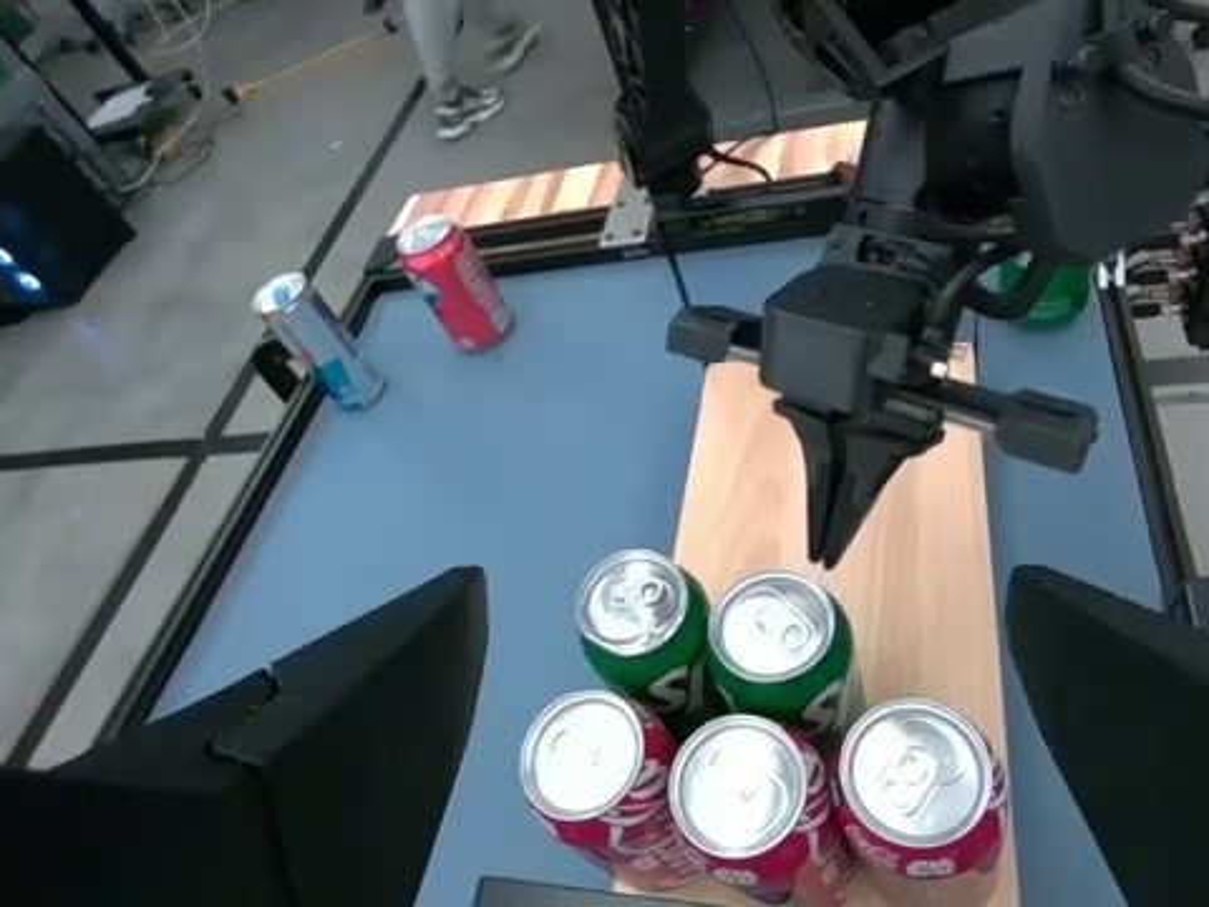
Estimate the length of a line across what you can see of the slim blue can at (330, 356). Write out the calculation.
Real size ≈ 14.2 cm
Edges: (270, 283), (371, 405)
Size in the image = sqrt((371 - 270)^2 + (405 - 283)^2) = 158 px
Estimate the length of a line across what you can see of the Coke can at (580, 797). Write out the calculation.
Real size ≈ 5.5 cm
Edges: (531, 806), (665, 784)
Size in the image = sqrt((665 - 531)^2 + (806 - 784)^2) = 136 px
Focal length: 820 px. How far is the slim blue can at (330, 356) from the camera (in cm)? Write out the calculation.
Distance = focal length * real size / size in the image = 820 * 14.2 / 158 = 73.7 cm
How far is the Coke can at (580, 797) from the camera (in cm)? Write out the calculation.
Distance = focal length * real size / size in the image = 820 * 5.5 / 136 = 33.2 cm
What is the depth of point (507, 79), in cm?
337.9
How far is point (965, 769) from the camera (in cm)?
29.0
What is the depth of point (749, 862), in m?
0.296
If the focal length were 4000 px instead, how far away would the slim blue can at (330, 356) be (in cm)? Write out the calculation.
Distance = focal length * real size / size in the image = 4000 * 14.2 / 158 = 359.5 cm
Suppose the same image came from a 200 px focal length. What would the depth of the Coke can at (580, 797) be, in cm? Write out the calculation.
Distance = focal length * real size / size in the image = 200 * 5.5 / 136 = 8.1 cm
